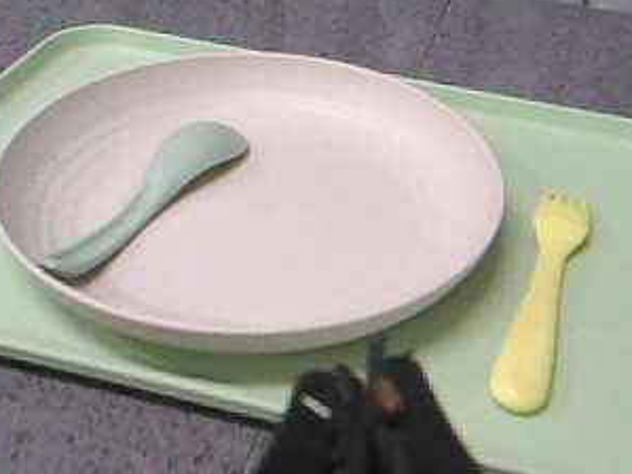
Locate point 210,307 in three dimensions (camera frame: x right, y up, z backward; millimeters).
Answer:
(-43, -29, -430)

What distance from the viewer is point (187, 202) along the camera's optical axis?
19.20 inches

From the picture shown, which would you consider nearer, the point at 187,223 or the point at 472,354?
the point at 472,354

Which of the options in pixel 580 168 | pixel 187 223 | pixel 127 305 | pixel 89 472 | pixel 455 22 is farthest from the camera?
pixel 455 22

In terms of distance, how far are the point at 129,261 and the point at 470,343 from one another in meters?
0.149

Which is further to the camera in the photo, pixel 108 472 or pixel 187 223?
pixel 187 223

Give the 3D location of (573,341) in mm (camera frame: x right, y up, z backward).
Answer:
(105, -42, -425)

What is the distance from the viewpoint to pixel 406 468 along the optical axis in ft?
0.297

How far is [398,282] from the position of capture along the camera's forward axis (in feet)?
1.477

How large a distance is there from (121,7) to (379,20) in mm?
169

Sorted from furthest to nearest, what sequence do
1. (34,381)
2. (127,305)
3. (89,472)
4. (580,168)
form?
(580,168), (127,305), (34,381), (89,472)

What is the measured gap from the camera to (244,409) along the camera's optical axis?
37.9 centimetres

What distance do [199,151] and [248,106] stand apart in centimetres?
6.2

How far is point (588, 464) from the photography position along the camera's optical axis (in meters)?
0.374

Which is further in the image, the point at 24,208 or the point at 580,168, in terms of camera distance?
the point at 580,168

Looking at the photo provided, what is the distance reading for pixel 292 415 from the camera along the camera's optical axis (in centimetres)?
10.1

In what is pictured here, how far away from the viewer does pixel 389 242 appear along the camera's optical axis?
0.472m

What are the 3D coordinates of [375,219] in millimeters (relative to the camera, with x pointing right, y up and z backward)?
(28, 8, -487)

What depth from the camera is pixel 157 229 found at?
469mm

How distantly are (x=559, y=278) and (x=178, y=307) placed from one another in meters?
0.163

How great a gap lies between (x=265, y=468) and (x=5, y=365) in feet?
1.103

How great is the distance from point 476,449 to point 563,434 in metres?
0.034

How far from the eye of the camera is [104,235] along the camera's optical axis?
1.504 ft
